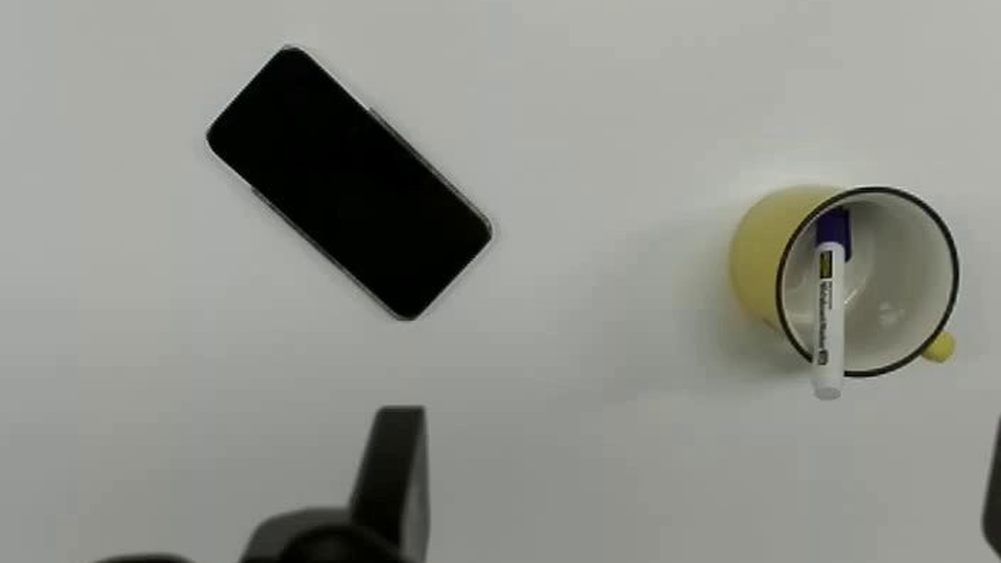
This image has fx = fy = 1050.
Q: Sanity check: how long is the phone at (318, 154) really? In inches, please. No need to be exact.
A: Judging from the image, the phone at (318, 154) is about 6 inches long.
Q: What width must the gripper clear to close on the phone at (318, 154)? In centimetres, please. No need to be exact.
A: The width across the phone at (318, 154) works out to 7 centimetres.
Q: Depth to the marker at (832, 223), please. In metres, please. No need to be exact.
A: The marker at (832, 223) sits 0.56 metres from the camera.
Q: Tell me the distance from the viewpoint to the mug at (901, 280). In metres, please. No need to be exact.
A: The estimated depth of the mug at (901, 280) from the camera is 0.56 metres.
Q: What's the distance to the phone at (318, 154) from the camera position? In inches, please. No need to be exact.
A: The phone at (318, 154) appears at a camera distance of 22 inches.
